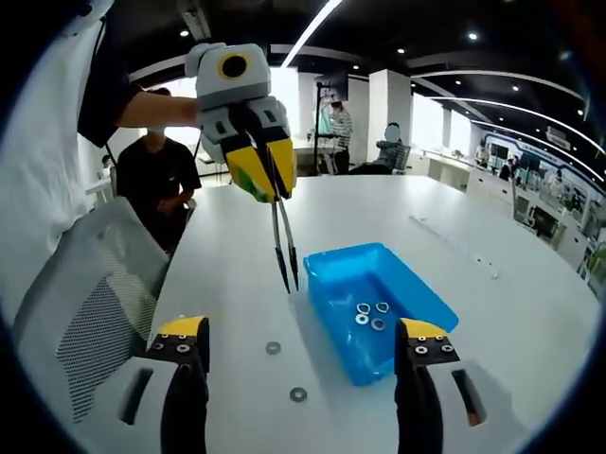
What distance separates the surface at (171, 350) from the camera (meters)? 0.086 m
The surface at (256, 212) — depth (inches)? 20.0 in
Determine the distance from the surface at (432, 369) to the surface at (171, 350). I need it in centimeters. 15.2 cm
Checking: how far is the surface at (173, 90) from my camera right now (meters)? 2.735 m
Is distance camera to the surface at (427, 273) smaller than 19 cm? No
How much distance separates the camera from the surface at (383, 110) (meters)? 3.469 m
